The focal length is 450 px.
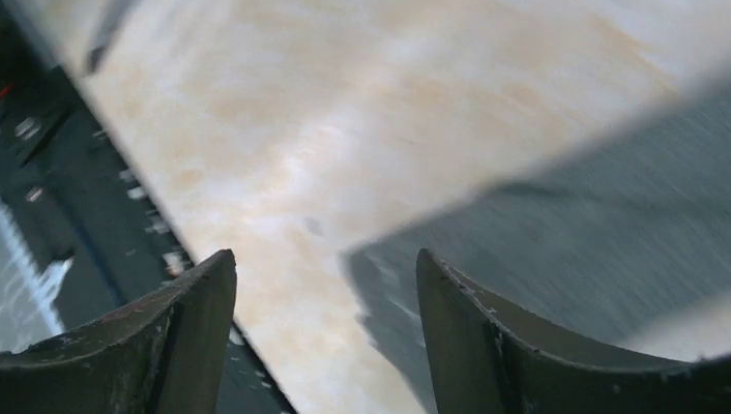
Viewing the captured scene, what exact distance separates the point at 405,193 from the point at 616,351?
178mm

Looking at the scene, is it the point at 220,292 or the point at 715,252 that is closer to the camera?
the point at 220,292

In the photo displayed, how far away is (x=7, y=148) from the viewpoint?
35.5 centimetres

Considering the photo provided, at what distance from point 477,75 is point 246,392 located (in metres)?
0.23

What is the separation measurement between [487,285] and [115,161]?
10.86 inches

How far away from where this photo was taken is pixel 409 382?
0.21 metres

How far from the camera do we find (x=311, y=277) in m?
0.26

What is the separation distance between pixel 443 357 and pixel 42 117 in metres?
0.38

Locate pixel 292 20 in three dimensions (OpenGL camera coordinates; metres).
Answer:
(-0.047, 0.121, -0.283)

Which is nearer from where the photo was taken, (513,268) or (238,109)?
(513,268)

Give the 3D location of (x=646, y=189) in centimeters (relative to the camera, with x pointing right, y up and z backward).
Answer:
(11.1, 0.7, -18.3)

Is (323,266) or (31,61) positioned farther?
(31,61)

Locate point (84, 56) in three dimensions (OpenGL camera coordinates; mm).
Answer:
(-229, 123, -345)

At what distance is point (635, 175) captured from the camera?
0.608 feet

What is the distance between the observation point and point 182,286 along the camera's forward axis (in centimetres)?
10.6

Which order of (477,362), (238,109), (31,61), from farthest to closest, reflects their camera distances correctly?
(31,61) → (238,109) → (477,362)

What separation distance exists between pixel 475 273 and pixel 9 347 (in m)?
0.36

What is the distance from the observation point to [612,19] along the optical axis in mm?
223

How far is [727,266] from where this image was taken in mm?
182

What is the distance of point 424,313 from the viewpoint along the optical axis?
0.452 ft

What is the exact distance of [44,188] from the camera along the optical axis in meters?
0.34

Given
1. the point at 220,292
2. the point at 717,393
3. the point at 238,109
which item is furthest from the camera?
the point at 238,109

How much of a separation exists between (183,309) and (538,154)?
0.625ft
